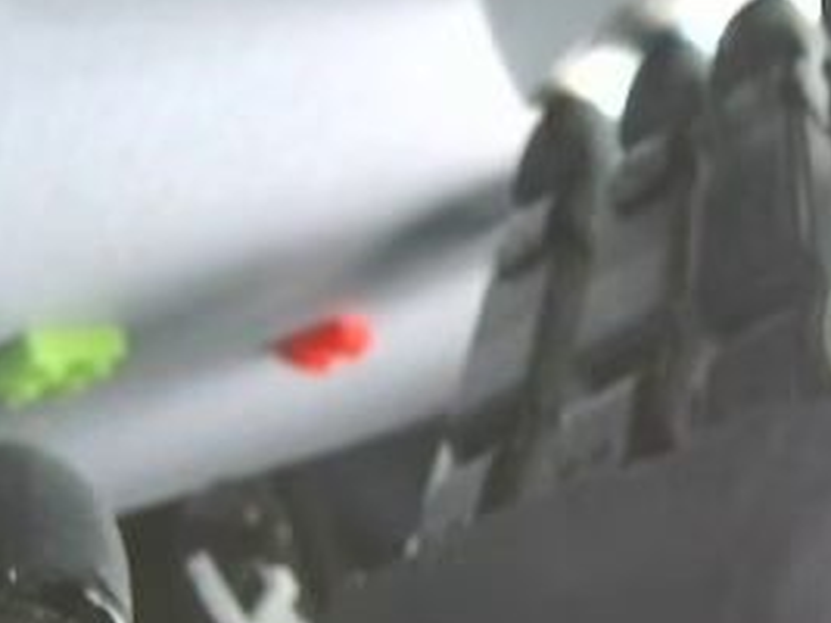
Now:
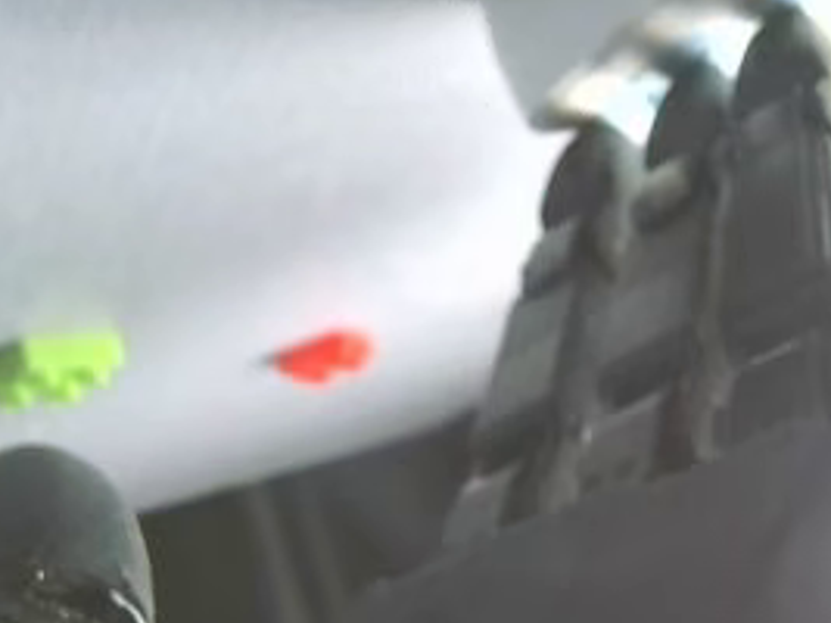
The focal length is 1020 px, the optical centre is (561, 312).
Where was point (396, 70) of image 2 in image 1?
[394, 56]
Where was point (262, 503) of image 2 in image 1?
[266, 495]
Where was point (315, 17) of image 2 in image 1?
[314, 4]
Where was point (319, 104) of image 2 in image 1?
[318, 91]
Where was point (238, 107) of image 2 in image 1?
[239, 95]
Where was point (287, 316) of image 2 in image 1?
[288, 305]
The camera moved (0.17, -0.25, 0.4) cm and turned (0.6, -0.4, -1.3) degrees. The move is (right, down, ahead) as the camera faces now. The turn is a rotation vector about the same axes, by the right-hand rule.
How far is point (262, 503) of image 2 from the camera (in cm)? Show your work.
Match in image 1: (266, 495)
Lens distortion: small
Corrected for the turn = (266, 495) rotated by (-0.6, 0.4, 1.3) degrees = (269, 499)
Disparity in x = 269 - 262 = 7 px, too small to triangulate
Depth ≈ 86.6 cm
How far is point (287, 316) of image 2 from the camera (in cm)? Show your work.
Match in image 1: (288, 305)
Lens distortion: small
Corrected for the turn = (288, 305) rotated by (-0.6, 0.4, 1.3) degrees = (296, 310)
Disparity in x = 296 - 287 = 9 px, too small to triangulate
Depth ≈ 39.6 cm
